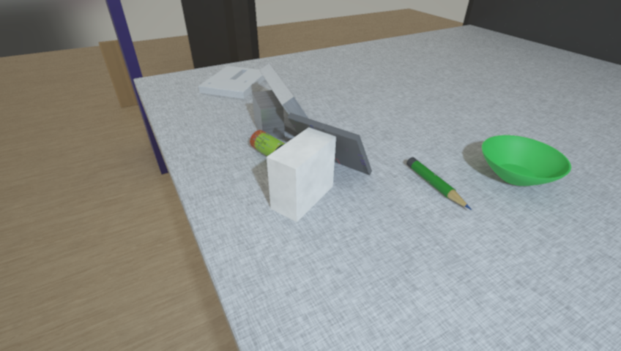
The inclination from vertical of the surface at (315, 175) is 0 degrees.
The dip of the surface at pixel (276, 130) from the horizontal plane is 90 degrees.
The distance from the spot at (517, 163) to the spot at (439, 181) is 15.9 cm.
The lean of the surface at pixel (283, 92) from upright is 60 degrees.
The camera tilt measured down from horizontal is 37 degrees.
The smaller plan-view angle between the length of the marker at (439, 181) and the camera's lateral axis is 64 degrees.
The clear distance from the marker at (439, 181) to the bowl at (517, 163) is 6.9 cm.
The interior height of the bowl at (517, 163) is 3.5 cm.
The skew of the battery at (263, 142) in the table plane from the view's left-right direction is 45 degrees.
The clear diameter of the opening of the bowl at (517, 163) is 11.4 cm.
